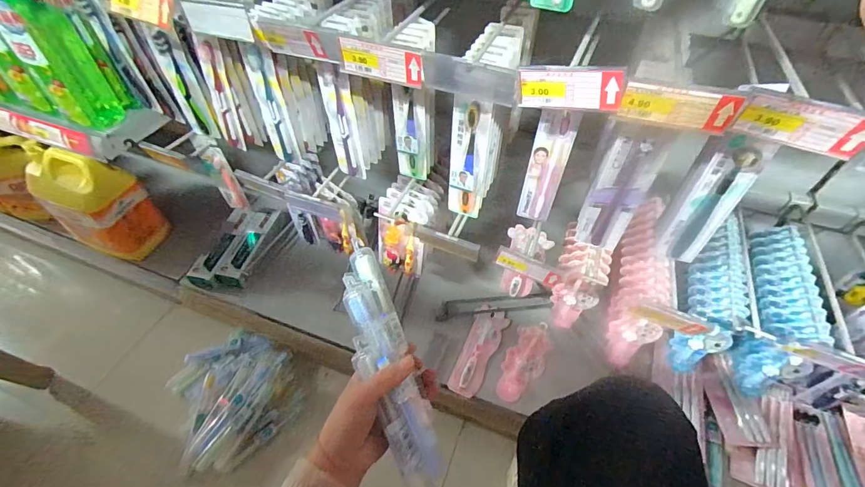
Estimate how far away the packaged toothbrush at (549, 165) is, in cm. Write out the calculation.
Edges: (563, 110), (532, 220)
Physical size across the line of sight ≈ 15.4 cm
Size in pixels = √((563 - 532)² + (220 - 110)²) = 114 px
Focal length ≈ 400 px
Distance = focal length × physical size / size in pixels = 400 × 15.4 / 114 = 54.0 cm
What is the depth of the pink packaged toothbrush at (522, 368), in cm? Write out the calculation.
Edges: (541, 322), (507, 403)
Physical size across the line of sight ≈ 17.8 cm
Size in pixels = √((541 - 507)² + (403 - 322)²) = 88 px
Distance = focal length × physical size / size in pixels = 400 × 17.8 / 88 = 80.9 cm
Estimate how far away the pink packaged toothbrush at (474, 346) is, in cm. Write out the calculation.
Edges: (496, 311), (458, 394)
Physical size across the line of sight ≈ 19.0 cm
Size in pixels = √((496 - 458)² + (394 - 311)²) = 91 px
Distance = focal length × physical size / size in pixels = 400 × 19.0 / 91 = 83.5 cm
